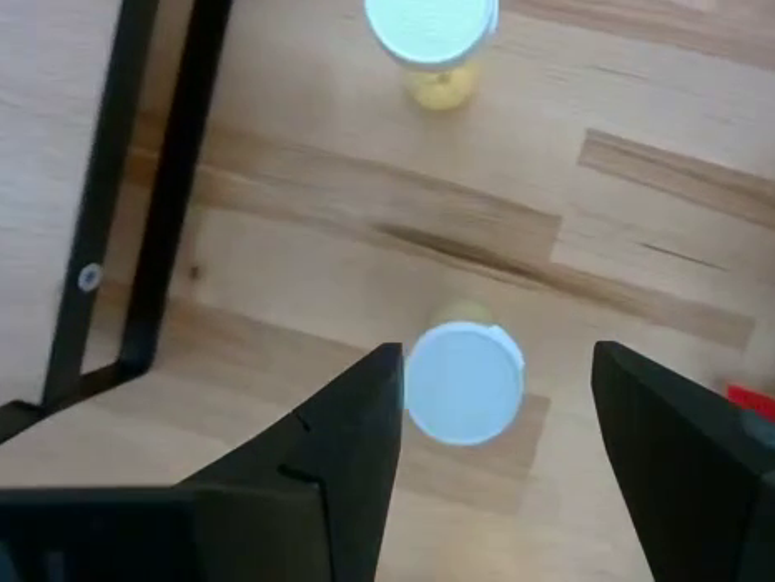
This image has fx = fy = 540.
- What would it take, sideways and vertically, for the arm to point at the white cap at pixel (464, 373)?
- Left 0.9 cm; down 0.2 cm
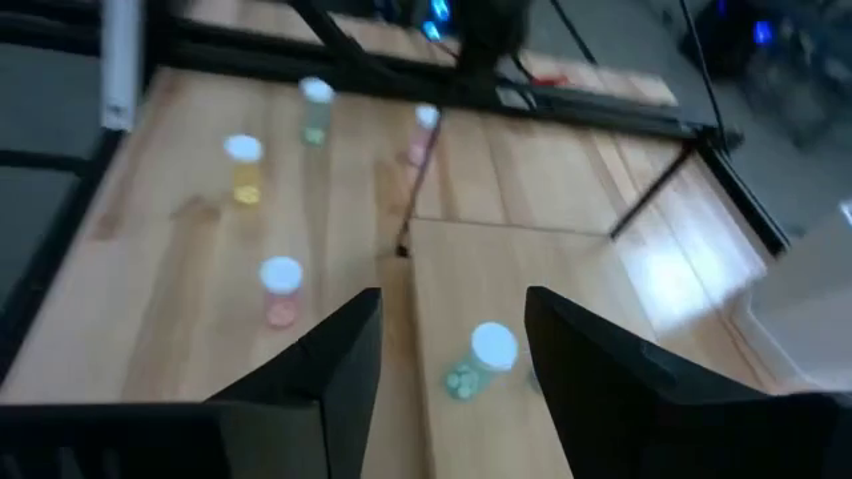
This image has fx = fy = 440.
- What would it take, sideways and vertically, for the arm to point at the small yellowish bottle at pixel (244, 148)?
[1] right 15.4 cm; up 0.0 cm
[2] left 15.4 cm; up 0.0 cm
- 2
